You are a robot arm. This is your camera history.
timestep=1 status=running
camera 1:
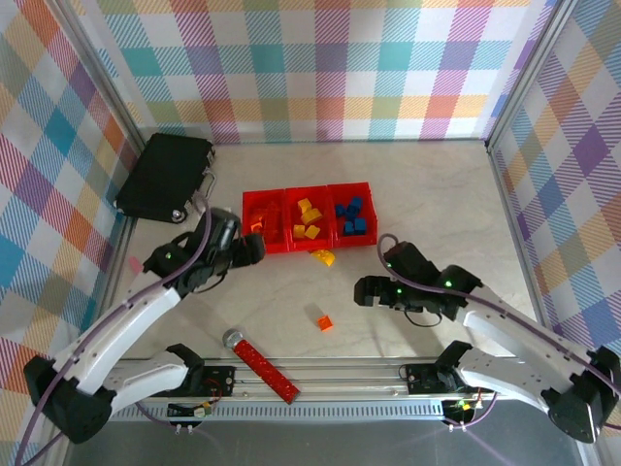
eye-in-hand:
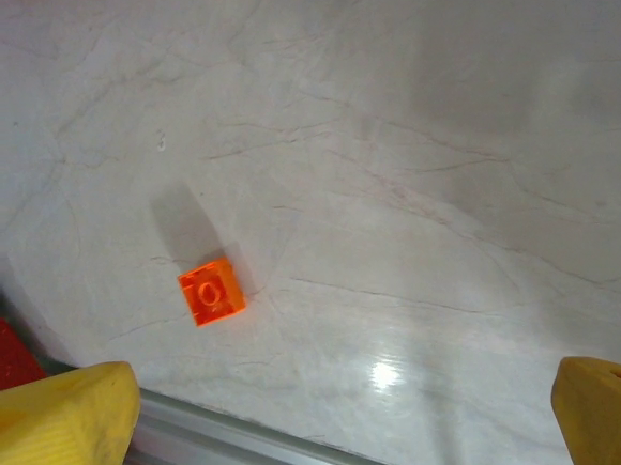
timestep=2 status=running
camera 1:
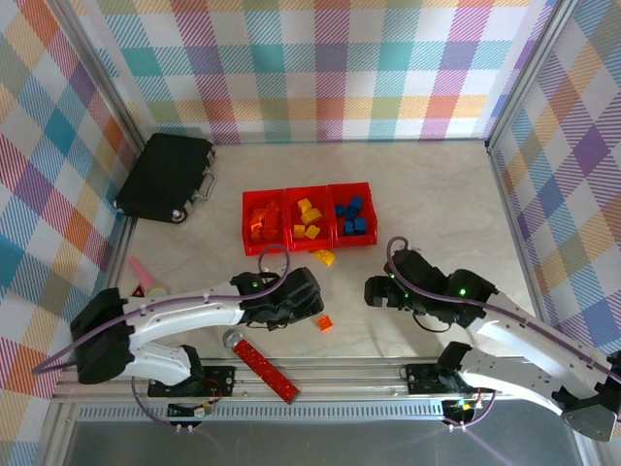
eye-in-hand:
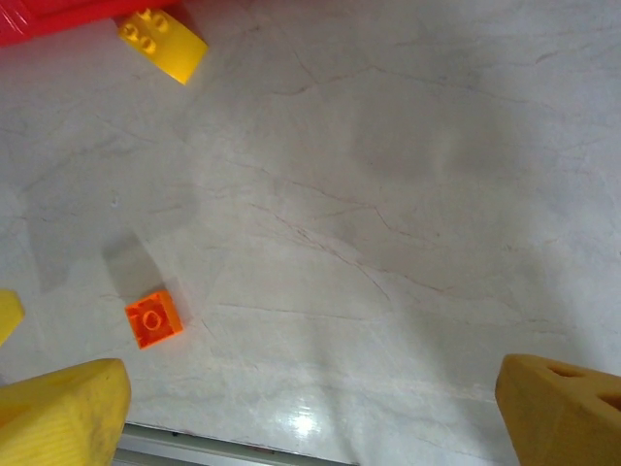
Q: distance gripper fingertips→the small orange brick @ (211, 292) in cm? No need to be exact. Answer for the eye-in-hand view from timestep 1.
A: Approx. 16 centimetres.
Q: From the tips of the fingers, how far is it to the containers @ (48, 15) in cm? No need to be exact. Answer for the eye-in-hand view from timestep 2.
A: Approx. 30 centimetres.
